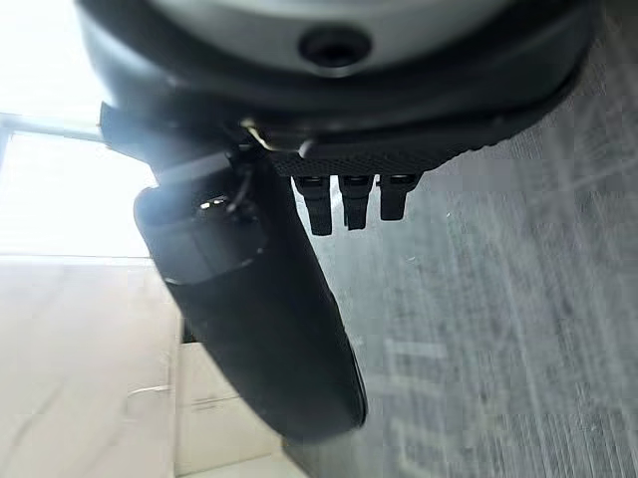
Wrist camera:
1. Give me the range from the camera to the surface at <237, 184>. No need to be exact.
2 inches
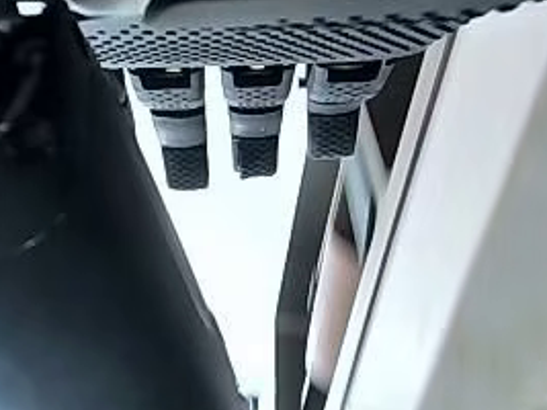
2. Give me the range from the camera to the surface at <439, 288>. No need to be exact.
9 inches
